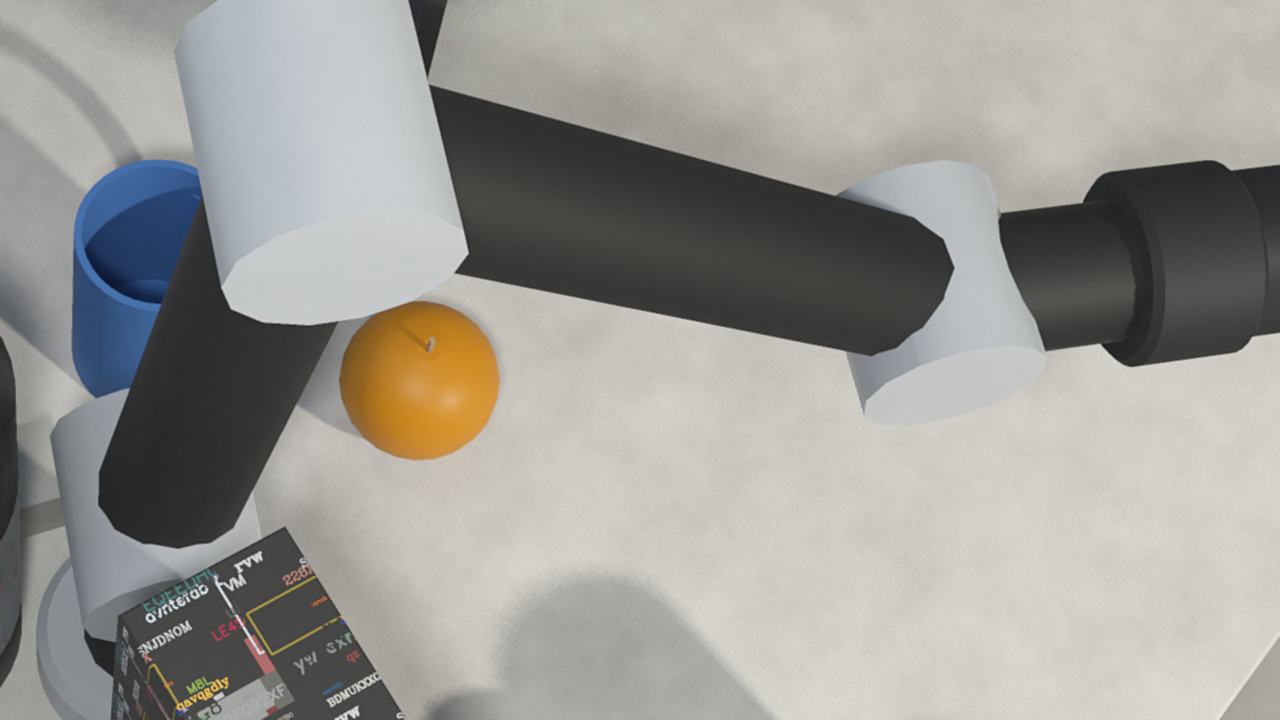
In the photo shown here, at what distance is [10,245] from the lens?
3.676 ft

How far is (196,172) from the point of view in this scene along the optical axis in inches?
40.70

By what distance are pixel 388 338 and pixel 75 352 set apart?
0.130 meters

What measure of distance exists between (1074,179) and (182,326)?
0.586 meters

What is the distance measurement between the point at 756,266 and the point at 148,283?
15.59 inches

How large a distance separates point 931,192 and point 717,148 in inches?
12.54

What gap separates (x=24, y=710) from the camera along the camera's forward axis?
104.2 cm

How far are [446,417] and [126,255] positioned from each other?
150 mm

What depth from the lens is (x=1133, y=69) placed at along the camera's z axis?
4.175 feet

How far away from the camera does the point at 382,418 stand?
3.521ft

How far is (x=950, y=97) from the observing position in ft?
4.085

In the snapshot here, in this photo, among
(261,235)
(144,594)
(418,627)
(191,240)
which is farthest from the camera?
(418,627)

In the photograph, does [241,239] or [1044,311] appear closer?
[241,239]

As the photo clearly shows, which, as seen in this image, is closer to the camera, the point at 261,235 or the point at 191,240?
the point at 261,235

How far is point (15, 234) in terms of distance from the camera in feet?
3.684

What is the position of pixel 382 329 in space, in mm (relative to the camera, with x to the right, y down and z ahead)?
(-104, -12, 1078)

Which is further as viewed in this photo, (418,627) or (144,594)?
(418,627)

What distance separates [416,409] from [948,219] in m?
0.268

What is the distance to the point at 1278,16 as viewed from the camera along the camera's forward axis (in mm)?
1303

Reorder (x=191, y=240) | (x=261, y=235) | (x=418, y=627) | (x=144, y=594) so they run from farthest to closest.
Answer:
(x=418, y=627) > (x=144, y=594) > (x=191, y=240) > (x=261, y=235)

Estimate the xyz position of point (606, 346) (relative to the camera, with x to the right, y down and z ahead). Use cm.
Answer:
(-1.5, -0.6, 115.7)

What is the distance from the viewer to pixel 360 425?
1.084 metres

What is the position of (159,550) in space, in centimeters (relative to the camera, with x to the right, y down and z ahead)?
(-15.9, 6.3, 88.2)
